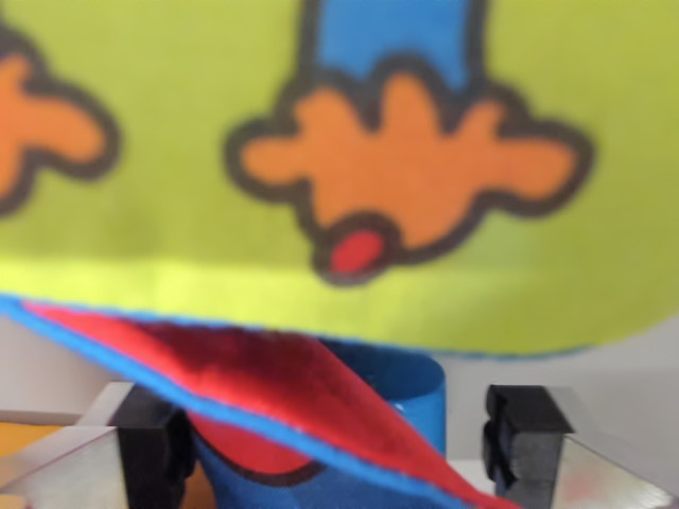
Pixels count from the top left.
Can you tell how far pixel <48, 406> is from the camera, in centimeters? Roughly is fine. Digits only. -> 12
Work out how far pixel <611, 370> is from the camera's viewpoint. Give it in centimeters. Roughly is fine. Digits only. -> 12
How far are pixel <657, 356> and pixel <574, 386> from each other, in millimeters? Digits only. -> 19
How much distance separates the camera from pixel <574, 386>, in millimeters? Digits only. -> 123
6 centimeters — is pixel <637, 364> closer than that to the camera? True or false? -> False.
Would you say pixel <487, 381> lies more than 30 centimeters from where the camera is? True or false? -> False.
